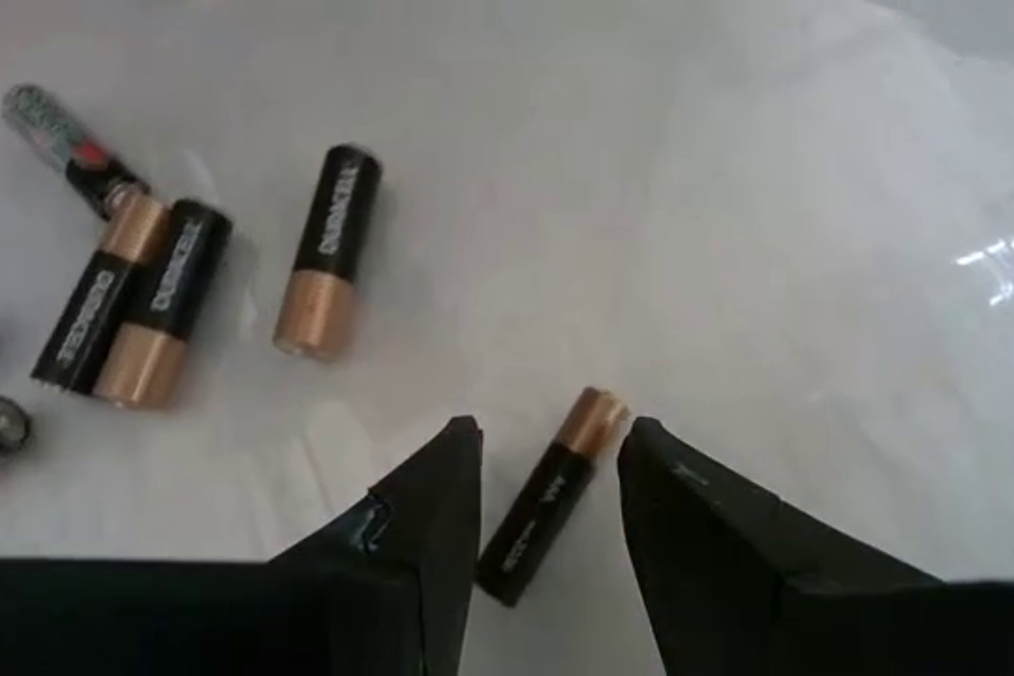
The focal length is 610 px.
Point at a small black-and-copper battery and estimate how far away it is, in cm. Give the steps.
Pixel: (530, 522)
Edge pixels: (490, 594), (611, 393)
Size in pixels = √((611 − 490)² + (594 − 393)²) = 235 px
True size ≈ 4.5 cm
Depth = focal length × true size / size in pixels = 610 × 4.5 / 235 = 11.7 cm
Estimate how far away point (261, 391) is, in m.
0.135
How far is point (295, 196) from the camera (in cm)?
15.1
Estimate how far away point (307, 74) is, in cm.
16.4
